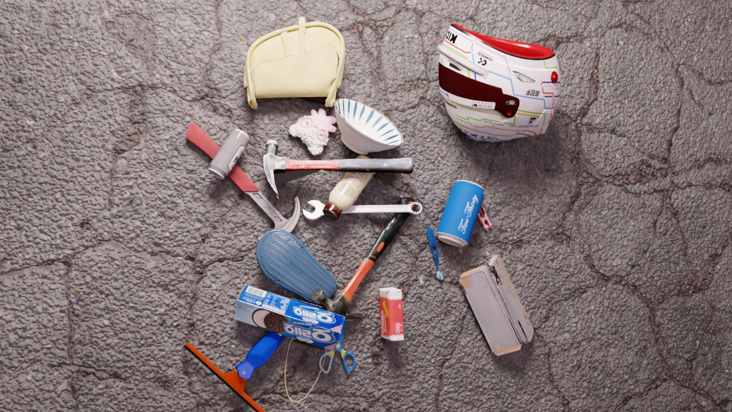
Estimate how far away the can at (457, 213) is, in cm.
124.3
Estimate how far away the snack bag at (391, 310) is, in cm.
117.9
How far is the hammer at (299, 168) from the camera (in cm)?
114.4
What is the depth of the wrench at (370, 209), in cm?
119.6
